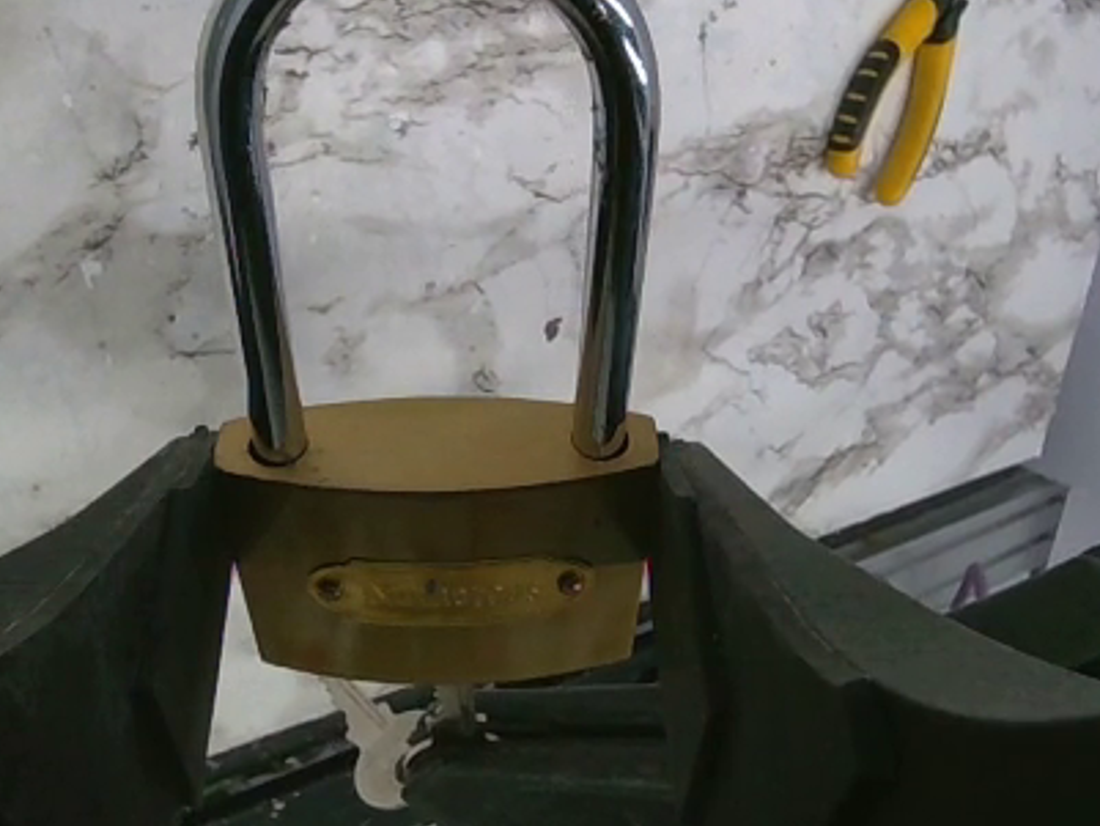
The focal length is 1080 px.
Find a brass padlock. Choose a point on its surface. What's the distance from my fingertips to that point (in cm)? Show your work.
Where the fingertips would meet: at (443, 465), depth ≈ 14.9 cm
Brass padlock: at (423, 536), depth ≈ 13.9 cm
Ahead = object depth - fingertip depth = 13.9 - 14.9 = -1.0 cm
Right of the fingertips ≈ -0.2 cm
Down from the fingertips ≈ 0.8 cm
Straight-line distance = √(ahead² + right² + down²) = √((-1.0)² + (-0.2)² + 0.8²) = 1.3 cm
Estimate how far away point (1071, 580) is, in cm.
18.5
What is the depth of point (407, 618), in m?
0.148
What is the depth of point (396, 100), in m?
0.327
